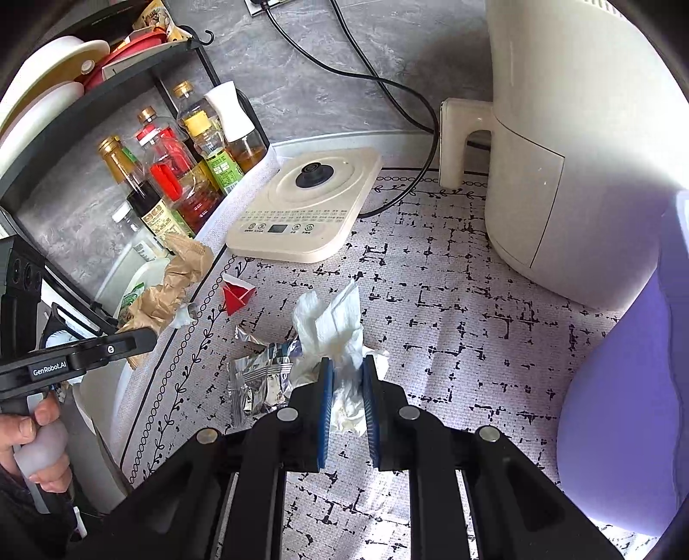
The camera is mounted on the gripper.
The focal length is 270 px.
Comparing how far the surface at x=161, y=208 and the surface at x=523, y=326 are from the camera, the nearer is the surface at x=523, y=326.
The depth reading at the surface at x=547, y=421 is 14.2 cm.
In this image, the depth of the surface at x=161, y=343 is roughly 29.1 cm.
